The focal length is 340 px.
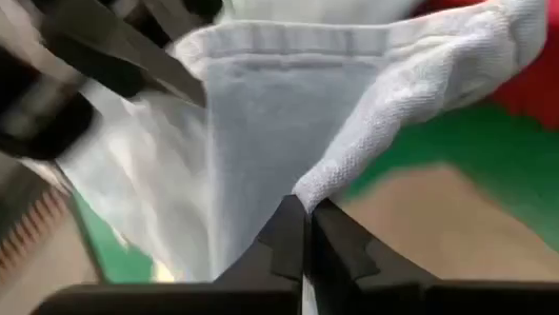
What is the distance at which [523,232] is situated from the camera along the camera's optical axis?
31.7 centimetres

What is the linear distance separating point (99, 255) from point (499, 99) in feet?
1.94

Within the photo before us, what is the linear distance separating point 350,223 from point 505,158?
13.26 inches

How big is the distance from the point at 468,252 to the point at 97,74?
13.57 inches

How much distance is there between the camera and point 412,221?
360mm

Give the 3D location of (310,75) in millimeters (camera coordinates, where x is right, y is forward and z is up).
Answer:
(11, 129, 31)

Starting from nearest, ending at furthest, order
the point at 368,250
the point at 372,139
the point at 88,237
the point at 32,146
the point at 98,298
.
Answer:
the point at 98,298
the point at 368,250
the point at 372,139
the point at 32,146
the point at 88,237

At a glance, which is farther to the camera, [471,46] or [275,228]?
[471,46]

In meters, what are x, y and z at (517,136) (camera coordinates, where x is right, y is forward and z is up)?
(0.239, 0.344, 0.021)

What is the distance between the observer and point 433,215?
1.161 feet

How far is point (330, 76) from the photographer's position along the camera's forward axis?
127mm

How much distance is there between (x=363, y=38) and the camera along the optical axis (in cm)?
12.2

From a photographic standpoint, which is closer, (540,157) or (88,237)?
(540,157)

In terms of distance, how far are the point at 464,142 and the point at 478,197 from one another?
60 mm

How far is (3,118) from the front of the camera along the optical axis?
16.2 centimetres

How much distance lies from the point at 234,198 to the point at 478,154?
1.025 feet

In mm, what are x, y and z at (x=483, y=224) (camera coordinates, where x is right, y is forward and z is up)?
(198, 333, -65)

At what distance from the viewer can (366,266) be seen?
0.206 ft

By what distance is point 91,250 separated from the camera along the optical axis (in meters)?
0.56

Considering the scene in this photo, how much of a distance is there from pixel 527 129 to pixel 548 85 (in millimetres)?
83

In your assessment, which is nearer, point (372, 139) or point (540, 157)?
point (372, 139)

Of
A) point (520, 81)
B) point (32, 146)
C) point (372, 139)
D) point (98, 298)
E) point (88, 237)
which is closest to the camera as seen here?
point (98, 298)

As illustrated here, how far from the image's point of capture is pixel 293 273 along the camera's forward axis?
0.06 m
